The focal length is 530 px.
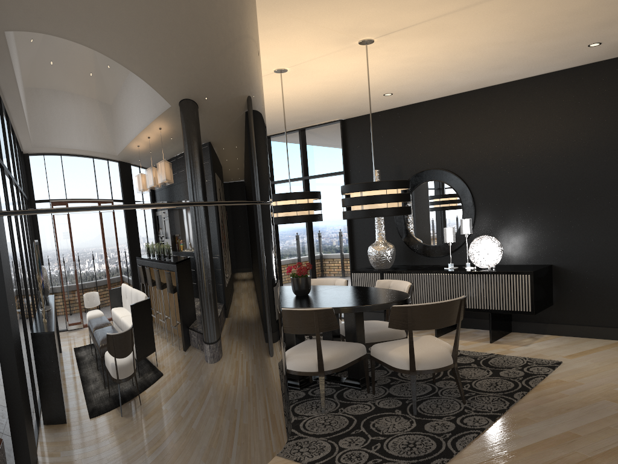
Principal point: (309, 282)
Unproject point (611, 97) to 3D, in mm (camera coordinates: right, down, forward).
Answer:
(2899, -1779, 5113)

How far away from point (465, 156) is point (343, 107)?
155 centimetres

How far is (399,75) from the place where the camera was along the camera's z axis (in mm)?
5083

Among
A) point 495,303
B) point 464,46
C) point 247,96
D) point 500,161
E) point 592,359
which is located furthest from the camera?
point 500,161

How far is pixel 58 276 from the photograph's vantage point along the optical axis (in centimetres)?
89

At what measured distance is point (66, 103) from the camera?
87 cm

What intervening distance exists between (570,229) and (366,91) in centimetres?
256

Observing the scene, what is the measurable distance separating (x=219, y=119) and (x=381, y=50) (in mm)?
3618

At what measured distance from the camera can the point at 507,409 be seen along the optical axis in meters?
3.76

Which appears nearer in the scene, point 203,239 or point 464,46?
point 203,239

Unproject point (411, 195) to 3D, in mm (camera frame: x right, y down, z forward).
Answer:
(1281, -1090, 6630)

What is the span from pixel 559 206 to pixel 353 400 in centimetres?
316

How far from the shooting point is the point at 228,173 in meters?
1.10

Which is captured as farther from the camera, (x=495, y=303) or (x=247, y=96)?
(x=495, y=303)

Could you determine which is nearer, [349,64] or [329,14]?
[329,14]

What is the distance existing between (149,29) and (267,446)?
2.92 feet

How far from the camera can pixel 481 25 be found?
12.7 ft

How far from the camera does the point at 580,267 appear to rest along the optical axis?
5496 millimetres

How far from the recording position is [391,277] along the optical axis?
6.31 metres

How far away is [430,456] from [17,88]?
9.43ft

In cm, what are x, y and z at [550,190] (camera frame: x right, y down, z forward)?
(253, -97, 558)

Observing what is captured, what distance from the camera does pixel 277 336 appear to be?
1291mm

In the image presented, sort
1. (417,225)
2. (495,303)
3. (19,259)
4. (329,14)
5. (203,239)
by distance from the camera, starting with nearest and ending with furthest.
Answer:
(19,259)
(203,239)
(329,14)
(495,303)
(417,225)
